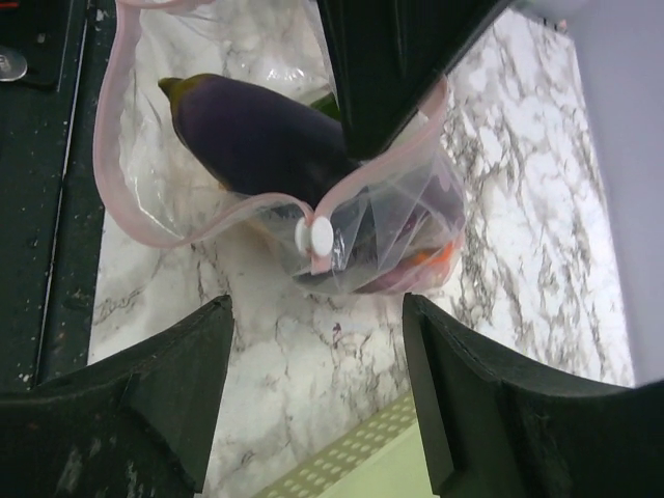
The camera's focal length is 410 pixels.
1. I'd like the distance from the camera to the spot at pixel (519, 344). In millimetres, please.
506 millimetres
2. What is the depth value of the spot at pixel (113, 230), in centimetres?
33 centimetres
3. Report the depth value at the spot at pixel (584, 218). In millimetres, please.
627 millimetres
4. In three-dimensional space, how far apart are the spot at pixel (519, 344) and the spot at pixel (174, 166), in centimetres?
44 centimetres
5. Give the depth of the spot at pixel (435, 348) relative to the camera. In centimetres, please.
10 centimetres
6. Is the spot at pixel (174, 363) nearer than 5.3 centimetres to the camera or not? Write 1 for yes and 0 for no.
0
